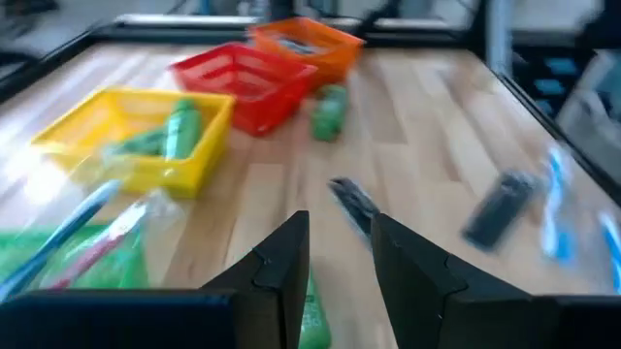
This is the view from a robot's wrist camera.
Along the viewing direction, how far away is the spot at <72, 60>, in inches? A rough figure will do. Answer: 22
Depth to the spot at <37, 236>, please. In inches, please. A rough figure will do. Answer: 8
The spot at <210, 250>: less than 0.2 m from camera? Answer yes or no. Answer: No.
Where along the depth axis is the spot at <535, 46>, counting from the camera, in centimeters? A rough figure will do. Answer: 60
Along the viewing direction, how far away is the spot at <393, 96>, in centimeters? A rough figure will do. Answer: 47
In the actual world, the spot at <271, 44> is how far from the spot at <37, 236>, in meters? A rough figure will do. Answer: 0.38
